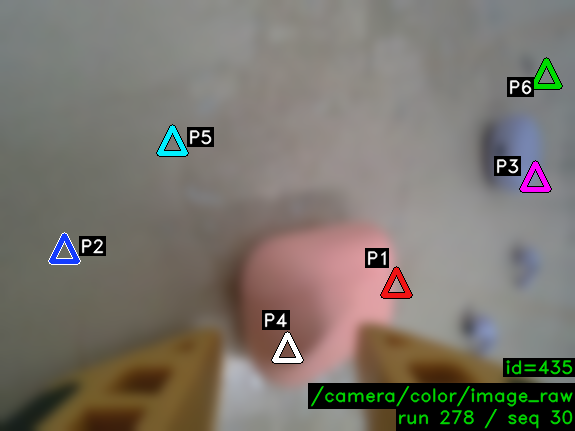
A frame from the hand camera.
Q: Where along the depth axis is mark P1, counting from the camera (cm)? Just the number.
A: 16.4
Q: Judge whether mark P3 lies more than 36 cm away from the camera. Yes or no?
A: No
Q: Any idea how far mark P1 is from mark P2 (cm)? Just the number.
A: 13.5
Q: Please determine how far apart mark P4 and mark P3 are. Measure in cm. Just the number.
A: 21.6
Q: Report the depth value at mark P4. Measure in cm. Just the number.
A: 9.7
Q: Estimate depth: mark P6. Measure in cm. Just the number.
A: 30.6
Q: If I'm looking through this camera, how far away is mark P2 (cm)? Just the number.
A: 7.7
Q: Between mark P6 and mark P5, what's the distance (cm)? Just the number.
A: 35.3
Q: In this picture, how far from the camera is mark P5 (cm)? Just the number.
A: 9.2
